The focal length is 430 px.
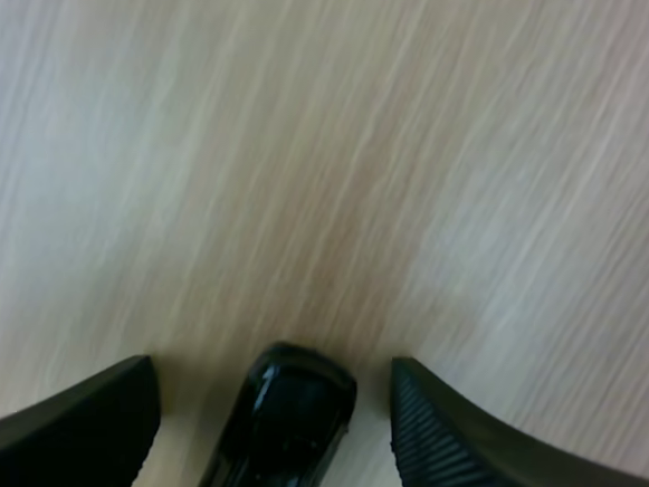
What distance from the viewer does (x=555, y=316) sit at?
0.392 feet

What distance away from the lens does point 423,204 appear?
0.378ft

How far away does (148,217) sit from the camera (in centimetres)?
11.6

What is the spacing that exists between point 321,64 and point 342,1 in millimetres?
16

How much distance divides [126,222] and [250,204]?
0.034 metres

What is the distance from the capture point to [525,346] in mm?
121

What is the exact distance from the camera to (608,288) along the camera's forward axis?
118 mm

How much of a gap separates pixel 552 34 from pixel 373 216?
6.4cm

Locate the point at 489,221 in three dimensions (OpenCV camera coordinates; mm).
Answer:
(44, -6, 116)

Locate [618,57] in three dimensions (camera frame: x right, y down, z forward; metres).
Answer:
(0.074, -0.047, 0.110)

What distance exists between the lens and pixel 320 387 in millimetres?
101

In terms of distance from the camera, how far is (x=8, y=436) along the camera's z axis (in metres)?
0.066

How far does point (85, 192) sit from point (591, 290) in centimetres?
14.0

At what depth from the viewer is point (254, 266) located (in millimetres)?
118

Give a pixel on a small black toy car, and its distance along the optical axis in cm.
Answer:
(278, 431), 10.2 cm
